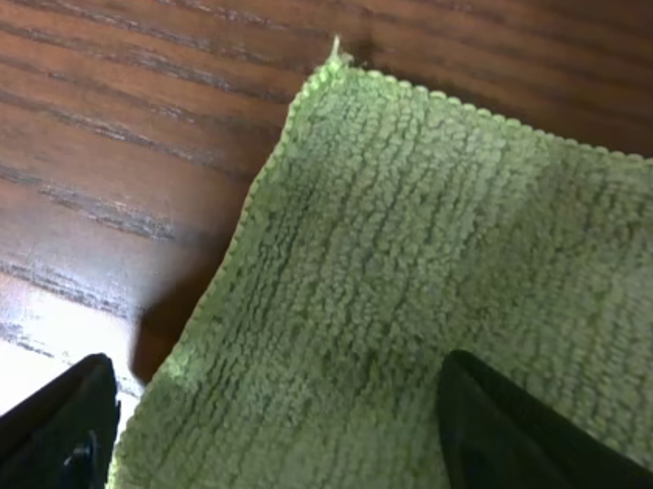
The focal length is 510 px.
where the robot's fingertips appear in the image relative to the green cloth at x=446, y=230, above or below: Below.
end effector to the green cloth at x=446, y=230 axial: 0.5 inches.
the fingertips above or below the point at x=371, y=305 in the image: Below.
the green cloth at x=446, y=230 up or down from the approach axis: Up.
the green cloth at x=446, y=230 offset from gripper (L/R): Right 1.3 inches.
